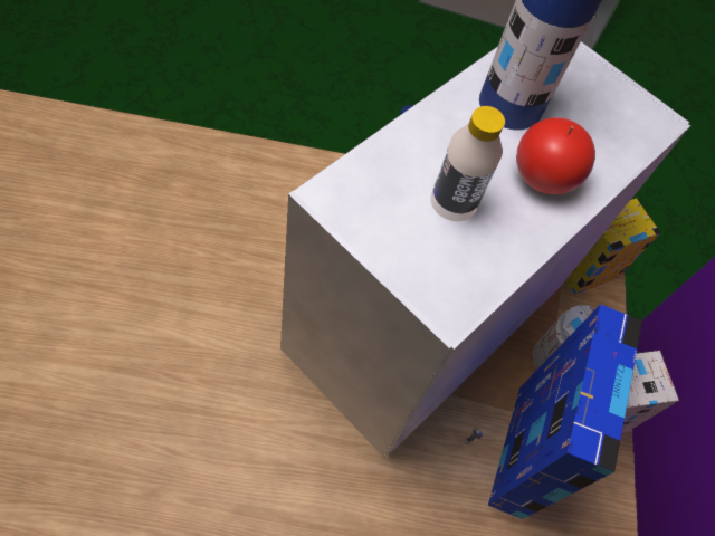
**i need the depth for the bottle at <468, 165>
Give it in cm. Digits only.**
65.1

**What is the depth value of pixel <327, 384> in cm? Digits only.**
101.8

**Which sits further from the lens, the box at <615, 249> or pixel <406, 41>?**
pixel <406, 41>

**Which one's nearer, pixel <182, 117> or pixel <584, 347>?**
pixel <584, 347>

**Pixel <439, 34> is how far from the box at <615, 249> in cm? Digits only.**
192.1

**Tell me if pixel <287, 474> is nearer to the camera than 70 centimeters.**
no

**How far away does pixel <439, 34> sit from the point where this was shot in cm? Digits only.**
276.8

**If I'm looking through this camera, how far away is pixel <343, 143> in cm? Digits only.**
245.6

